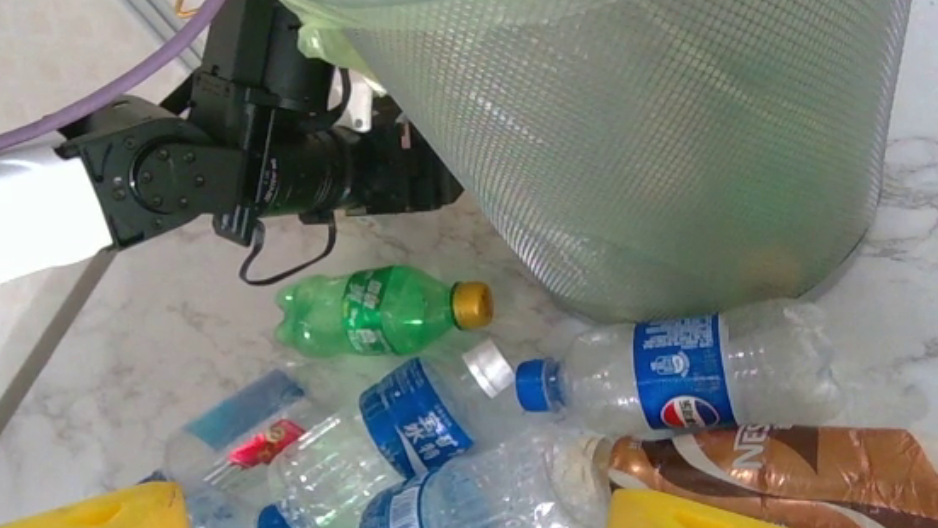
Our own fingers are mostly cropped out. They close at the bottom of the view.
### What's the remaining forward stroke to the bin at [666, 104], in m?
In the gripper's forward direction, the gap from the tips to the bin at [666, 104] measures 0.169 metres.

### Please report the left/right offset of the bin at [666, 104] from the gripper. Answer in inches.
To line the gripper up with the bin at [666, 104], it needs to move 3.7 inches to the right.

